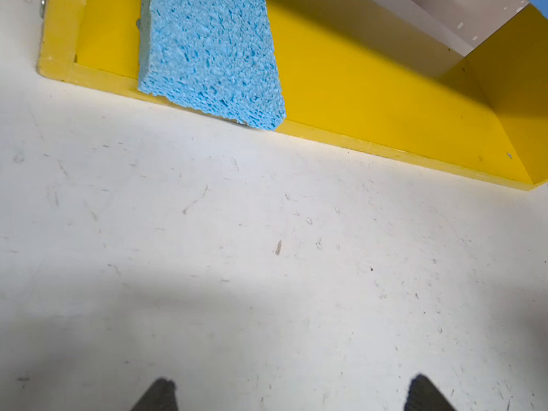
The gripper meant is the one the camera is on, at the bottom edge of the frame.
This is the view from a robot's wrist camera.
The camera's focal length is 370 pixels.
To be level with the placed blue sponge @ (206, 39), the gripper must still advance 145 millimetres.
Relative to the end effector, the placed blue sponge @ (206, 39) falls on the left.
